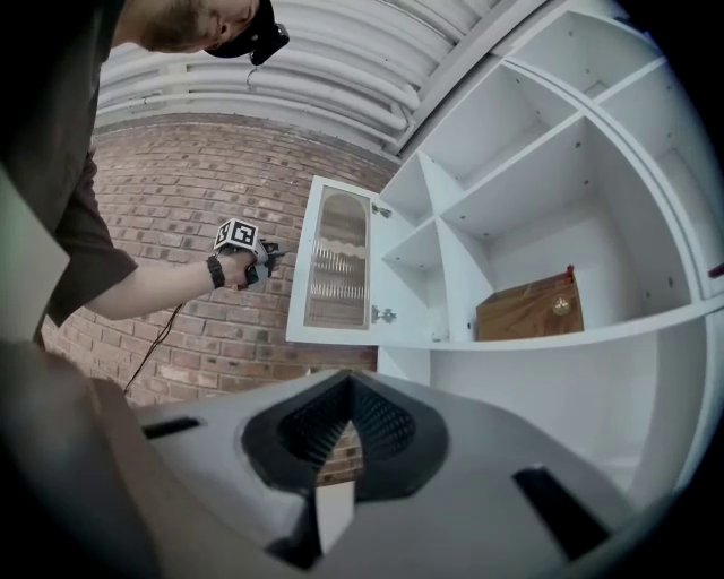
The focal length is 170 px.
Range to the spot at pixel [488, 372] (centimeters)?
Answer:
41.0 centimeters
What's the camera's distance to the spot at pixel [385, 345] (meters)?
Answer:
0.518 meters
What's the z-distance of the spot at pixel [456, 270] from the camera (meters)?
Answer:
0.358 meters
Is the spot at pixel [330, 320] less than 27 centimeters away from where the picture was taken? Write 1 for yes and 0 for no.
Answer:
0
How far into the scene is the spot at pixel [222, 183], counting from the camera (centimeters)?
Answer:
56.4 centimeters
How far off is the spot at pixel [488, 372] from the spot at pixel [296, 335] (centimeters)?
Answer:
57.9 centimeters
